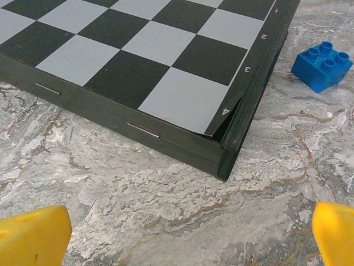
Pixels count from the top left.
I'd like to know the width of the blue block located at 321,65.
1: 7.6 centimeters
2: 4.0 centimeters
2: 4.0 centimeters
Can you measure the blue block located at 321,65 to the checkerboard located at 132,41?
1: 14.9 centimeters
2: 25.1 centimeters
1: 14.9 centimeters
